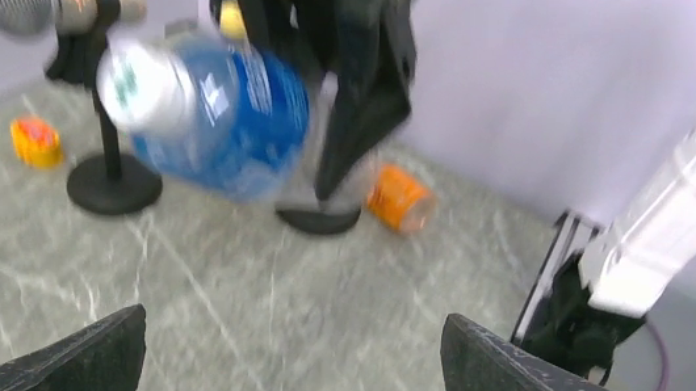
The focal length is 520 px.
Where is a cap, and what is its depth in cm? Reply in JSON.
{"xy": [147, 95], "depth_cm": 19.1}
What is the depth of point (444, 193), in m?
0.740
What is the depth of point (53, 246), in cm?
55.4
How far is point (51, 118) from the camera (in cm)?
68.0
